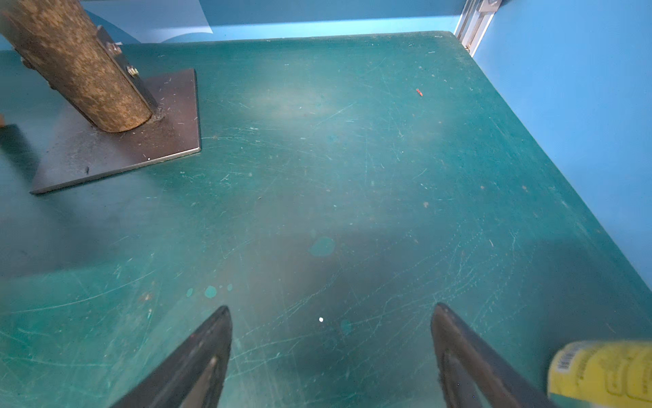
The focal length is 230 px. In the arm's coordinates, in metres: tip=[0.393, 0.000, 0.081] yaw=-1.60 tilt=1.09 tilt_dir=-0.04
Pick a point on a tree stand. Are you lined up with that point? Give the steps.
Tree stand: pixel (116, 141)
Going straight down, the gripper lands at: (330, 346)
Error right in the picture ≈ -0.225 m
Error up in the picture ≈ 0.171 m
Picture right, in the arm's axes = (cos(yaw), sin(yaw)) = (cos(-1.60), sin(-1.60)) = (-0.029, -1.000)
Picture up, in the arm's axes = (-sin(yaw), cos(yaw)) = (1.000, -0.029)
Move = error right * picture right + error up * picture up = -0.225 * (-0.029, -1.000) + 0.171 * (1.000, -0.029) = (0.178, 0.220) m
Target = tip + move = (0.393, 0.000) + (0.178, 0.220) = (0.571, 0.220) m
Distance to move = sqrt(0.178^2 + 0.220^2) = 0.283 m
Lined up (within 0.02 m)? 0.283 >= 0.02, so no
